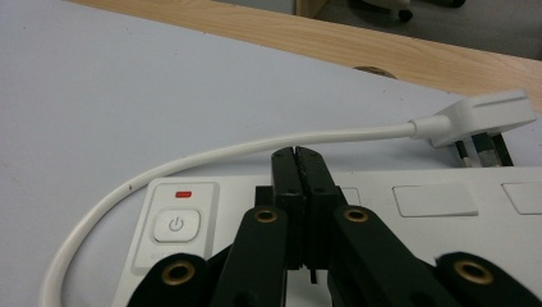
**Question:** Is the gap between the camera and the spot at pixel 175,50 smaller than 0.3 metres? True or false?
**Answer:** True.

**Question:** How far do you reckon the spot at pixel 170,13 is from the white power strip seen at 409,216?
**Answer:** Approx. 0.335 metres.

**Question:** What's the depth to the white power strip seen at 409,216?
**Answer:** Approx. 0.107 metres.

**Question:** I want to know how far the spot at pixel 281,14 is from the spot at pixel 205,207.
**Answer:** Approx. 0.265 metres.

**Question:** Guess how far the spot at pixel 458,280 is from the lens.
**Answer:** Approx. 0.053 metres.

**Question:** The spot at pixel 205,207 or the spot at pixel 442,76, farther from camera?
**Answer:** The spot at pixel 442,76.

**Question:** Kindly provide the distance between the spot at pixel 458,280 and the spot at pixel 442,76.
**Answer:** Approx. 0.223 metres.

